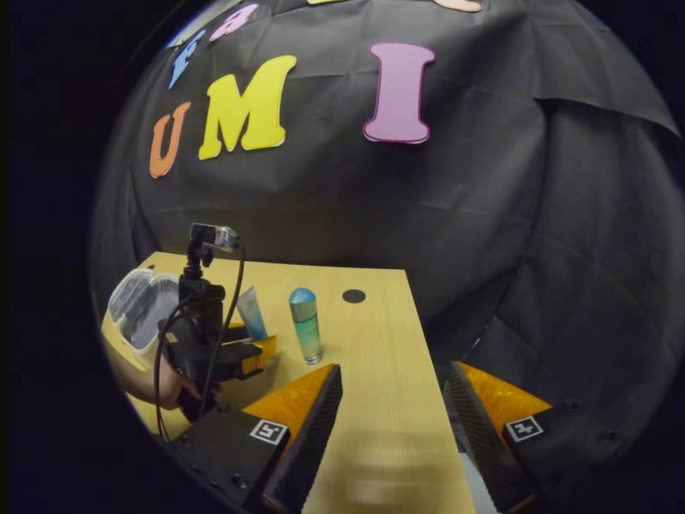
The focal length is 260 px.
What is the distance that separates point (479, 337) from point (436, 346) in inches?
7.91

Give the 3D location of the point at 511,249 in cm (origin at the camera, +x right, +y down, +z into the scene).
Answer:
(56.7, -2.8, 70.8)

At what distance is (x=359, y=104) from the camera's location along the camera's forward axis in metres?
0.533

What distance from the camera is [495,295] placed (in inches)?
31.33

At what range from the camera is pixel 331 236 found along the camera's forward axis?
731mm

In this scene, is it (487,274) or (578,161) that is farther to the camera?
(487,274)

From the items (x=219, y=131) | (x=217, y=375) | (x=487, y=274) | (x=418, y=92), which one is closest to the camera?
(x=217, y=375)

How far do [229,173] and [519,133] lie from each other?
90.6 cm

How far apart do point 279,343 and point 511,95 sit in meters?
0.976

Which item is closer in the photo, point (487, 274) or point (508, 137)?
point (508, 137)

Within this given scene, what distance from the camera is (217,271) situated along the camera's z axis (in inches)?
28.94

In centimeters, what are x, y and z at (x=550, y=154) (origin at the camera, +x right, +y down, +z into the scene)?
(65.2, -39.0, 53.9)

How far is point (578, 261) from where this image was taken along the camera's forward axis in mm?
486

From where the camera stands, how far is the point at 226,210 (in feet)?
2.379

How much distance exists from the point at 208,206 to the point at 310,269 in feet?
1.374

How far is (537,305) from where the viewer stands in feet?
2.131

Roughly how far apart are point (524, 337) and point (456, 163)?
0.737m

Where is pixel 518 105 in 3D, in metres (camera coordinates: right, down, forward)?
(0.509, -0.547, 0.496)

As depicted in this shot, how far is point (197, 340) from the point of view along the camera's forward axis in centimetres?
23.8

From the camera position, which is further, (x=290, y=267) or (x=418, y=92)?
(x=290, y=267)

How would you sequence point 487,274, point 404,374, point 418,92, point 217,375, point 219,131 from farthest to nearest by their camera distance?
point 487,274 → point 219,131 → point 418,92 → point 404,374 → point 217,375

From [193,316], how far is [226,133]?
0.654m

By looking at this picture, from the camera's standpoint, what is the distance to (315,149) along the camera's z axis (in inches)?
23.85
